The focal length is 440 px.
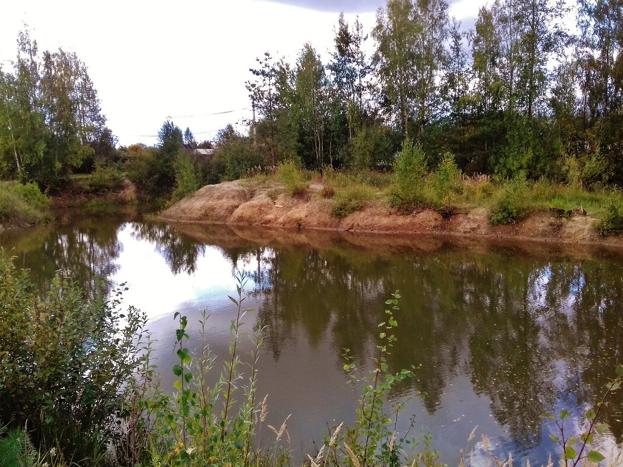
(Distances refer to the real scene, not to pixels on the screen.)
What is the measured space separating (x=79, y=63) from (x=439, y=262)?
39418mm

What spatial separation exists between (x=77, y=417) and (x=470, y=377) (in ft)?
14.3

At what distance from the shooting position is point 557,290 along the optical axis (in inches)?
362

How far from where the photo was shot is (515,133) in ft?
66.3

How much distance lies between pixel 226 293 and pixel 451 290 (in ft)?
16.3

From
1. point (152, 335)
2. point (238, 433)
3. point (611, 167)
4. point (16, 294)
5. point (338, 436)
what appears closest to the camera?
point (238, 433)

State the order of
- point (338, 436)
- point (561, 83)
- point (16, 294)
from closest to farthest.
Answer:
point (16, 294) → point (338, 436) → point (561, 83)

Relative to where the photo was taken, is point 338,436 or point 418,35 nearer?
point 338,436

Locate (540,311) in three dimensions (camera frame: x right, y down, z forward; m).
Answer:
(4.10, 1.41, 7.84)

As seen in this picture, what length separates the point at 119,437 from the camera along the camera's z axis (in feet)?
11.6

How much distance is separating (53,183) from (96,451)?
3596 cm

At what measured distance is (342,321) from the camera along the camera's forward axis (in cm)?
769

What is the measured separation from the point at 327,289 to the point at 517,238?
8.83 m

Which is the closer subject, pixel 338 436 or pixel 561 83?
pixel 338 436

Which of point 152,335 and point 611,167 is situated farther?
point 611,167

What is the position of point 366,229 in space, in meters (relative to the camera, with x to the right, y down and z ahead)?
(2.37, -0.18, 18.73)

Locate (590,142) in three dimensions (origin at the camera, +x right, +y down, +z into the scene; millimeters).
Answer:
(11077, -3600, 17341)

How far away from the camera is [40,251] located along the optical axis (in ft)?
50.9

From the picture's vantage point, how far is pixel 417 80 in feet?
77.3

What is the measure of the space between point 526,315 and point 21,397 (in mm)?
7411

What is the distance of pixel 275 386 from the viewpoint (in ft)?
17.7

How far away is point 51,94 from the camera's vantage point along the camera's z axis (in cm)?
3315

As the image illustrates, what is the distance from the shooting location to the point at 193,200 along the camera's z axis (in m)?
26.4
